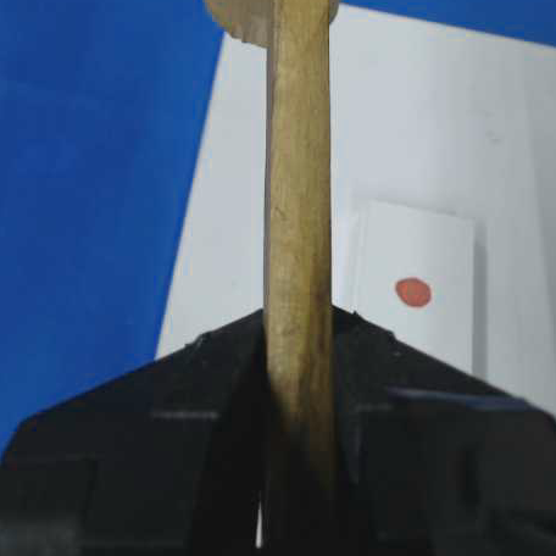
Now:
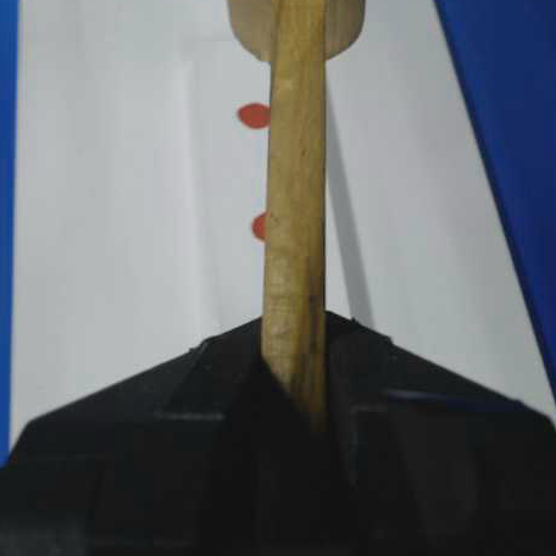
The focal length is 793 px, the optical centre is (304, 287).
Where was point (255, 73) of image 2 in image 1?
[397, 226]
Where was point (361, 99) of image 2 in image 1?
[494, 270]
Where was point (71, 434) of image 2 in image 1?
on the gripper
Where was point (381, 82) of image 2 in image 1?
[517, 255]
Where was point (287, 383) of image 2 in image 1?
moved
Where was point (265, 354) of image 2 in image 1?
on the gripper
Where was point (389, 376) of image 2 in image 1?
on the gripper
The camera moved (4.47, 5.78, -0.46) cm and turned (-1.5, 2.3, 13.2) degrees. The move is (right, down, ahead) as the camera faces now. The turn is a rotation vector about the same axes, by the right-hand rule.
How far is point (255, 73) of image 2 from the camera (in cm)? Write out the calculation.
Same point in image 1: (397, 226)
Lens distortion: small
Without the rotation = (397, 226) rotated by (1.5, -2.3, -13.2) degrees = (347, 190)
Disparity in y = 190 - 73 = 117 px
Pixels from centre = 190 - 287 = -97 px
Depth = (focal length · move down - pixels from centre · move ahead) / disparity = (793 · 5.78 - (-97) · (-0.46)) / 117 = (4583.54 - 44.62) / 117 = 4538.92 / 117 = 38.8 cm
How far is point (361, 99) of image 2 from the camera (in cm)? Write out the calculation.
Same point in image 1: (494, 270)
Lens distortion: small
Without the rotation = (494, 270) rotated by (1.5, -2.3, -13.2) degrees = (450, 211)
Disparity in y = 211 - 99 = 112 px
Pixels from centre = 211 - 287 = -76 px
Depth = (focal length · move down - pixels from centre · move ahead) / disparity = (793 · 5.78 - (-76) · (-0.46)) / 112 = (4583.54 - 34.96) / 112 = 4548.58 / 112 = 40.6 cm
